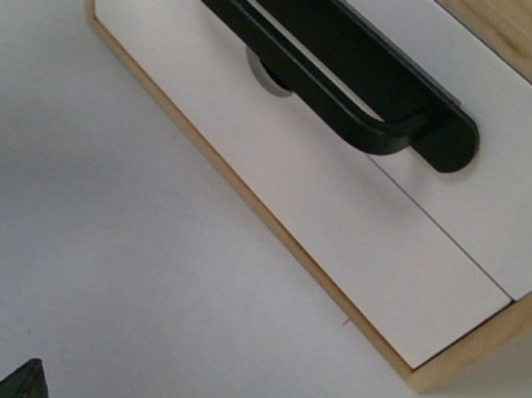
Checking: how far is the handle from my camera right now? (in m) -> About 0.253 m from the camera.
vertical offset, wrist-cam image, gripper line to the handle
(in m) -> Move 0.023 m up.
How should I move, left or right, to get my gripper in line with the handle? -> Easy: right.
